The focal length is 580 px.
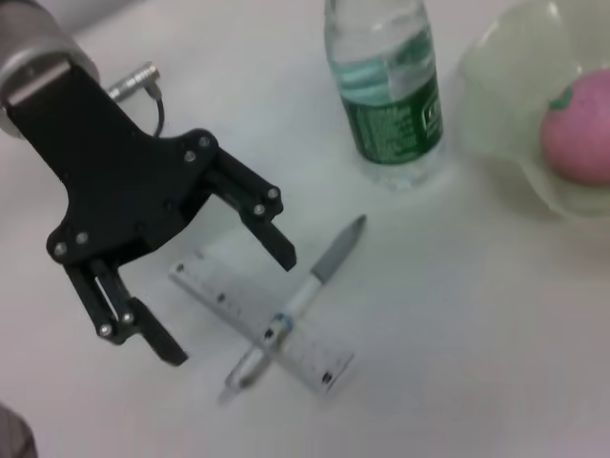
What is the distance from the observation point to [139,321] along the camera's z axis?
0.26 m

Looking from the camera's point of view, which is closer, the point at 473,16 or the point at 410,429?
the point at 410,429

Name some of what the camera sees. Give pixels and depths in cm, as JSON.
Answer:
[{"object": "pen", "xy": [295, 300], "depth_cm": 35.7}]

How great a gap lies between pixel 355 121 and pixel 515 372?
170 millimetres

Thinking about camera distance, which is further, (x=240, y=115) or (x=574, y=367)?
(x=240, y=115)

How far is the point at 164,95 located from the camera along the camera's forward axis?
1.777 feet

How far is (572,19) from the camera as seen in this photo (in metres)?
0.40

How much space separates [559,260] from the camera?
334 millimetres

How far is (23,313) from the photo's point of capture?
1.395 ft

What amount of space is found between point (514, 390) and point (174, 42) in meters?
0.47

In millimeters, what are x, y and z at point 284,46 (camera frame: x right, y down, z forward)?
(-25, -171, 537)

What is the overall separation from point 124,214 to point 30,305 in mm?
221

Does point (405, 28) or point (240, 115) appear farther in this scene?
point (240, 115)

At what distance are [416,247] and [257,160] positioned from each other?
6.08 inches

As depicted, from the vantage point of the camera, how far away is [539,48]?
401 millimetres

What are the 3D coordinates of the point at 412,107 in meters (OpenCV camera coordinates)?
(0.058, -0.072, 0.336)

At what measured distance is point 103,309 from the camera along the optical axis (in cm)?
26.2

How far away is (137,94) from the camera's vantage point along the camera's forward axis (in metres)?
0.55
